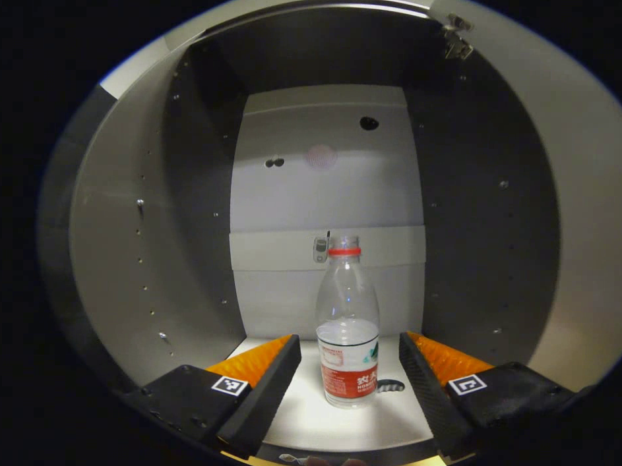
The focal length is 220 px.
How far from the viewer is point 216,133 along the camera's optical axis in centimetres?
31.0

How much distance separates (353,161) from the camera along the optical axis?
0.350 meters

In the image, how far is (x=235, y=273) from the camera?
379mm

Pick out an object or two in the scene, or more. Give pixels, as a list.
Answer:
- white shelf (350, 422)
- clear plastic bottle (347, 325)

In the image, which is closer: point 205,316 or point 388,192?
point 205,316

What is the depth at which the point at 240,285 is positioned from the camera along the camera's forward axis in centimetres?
37.8

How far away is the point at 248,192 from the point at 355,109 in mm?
282

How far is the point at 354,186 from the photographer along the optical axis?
0.350 meters

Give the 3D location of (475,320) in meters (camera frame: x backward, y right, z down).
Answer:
(-0.162, 0.178, 0.113)

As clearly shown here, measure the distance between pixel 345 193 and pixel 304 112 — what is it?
216mm

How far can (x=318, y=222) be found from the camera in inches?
14.05

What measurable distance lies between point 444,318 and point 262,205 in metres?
0.369

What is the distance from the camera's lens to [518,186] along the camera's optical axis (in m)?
0.103

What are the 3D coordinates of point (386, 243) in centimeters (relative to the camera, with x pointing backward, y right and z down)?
(-34.0, 12.8, 2.1)

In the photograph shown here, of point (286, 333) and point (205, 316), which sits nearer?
point (205, 316)

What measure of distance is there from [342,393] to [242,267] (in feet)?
0.948

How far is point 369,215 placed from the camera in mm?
346
